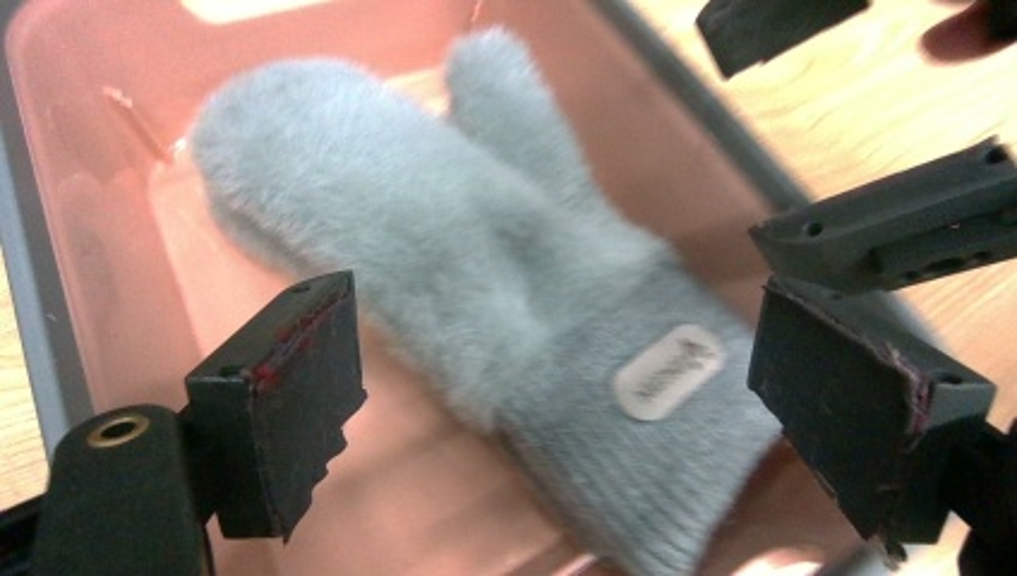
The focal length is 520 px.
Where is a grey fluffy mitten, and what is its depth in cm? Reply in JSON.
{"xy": [480, 262], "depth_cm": 14.8}
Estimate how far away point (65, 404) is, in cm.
10.5
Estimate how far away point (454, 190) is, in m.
0.151
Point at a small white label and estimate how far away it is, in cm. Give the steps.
Pixel: (670, 370)
Endpoints: (649, 349), (689, 397)
Apparent span = sqrt((689 - 649)**2 + (397 - 349)**2) = 62 px
Real span ~ 1.6 cm
Depth = focal length * real span / apparent span = 520 * 1.6 / 62 = 13.4 cm
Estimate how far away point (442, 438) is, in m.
0.189
